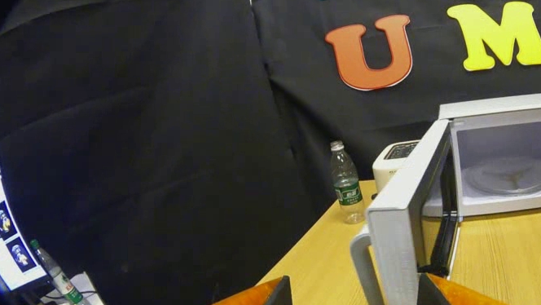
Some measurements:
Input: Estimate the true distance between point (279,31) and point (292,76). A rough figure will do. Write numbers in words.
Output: Two hundred fourteen millimetres
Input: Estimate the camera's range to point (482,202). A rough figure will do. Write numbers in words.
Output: Three hundred fifty-six millimetres
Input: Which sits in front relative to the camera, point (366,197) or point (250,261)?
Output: Point (366,197)
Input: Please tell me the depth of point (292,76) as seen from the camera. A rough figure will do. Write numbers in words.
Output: Eight hundred ninety-six millimetres
